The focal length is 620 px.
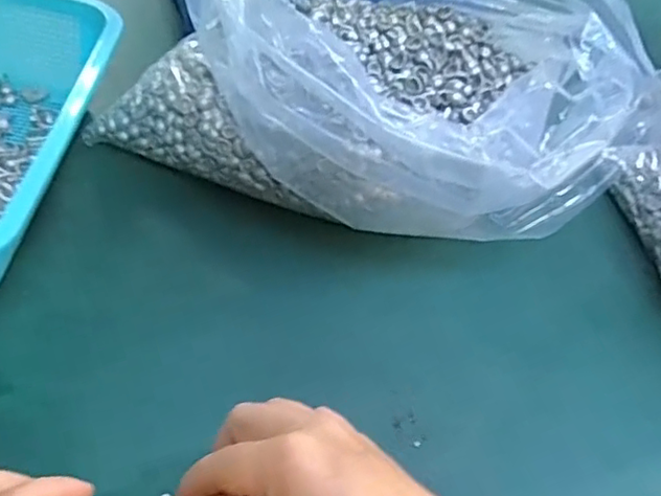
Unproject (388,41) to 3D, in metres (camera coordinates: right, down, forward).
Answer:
(0.038, -0.145, 0.465)

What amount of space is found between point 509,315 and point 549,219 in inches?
2.71

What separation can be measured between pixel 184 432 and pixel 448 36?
331 mm

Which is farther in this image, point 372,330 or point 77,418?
point 372,330

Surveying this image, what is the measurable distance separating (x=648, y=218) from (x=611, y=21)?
169 millimetres

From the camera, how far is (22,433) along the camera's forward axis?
0.30m

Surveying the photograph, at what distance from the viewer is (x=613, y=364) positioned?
41.2 centimetres

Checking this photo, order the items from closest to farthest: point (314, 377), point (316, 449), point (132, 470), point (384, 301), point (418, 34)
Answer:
point (316, 449), point (132, 470), point (314, 377), point (384, 301), point (418, 34)

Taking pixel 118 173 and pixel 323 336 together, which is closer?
pixel 323 336

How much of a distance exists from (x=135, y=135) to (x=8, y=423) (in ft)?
0.75

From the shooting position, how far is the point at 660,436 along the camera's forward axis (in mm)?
390

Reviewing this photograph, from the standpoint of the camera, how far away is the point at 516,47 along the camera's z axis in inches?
18.92

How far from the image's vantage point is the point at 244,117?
1.318 feet

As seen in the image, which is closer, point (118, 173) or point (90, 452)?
point (90, 452)

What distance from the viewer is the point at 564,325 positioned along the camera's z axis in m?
0.43

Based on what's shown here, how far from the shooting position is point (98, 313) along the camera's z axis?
0.37 meters

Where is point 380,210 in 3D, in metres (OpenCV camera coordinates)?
(0.030, -0.023, 0.416)

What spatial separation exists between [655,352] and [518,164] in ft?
0.50

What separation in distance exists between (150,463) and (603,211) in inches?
16.02

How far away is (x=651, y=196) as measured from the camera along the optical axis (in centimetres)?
52.4

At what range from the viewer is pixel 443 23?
0.48 m

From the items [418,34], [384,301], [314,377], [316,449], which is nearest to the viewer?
[316,449]

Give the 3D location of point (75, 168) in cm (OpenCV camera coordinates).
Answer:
(-18.9, -5.8, 44.1)
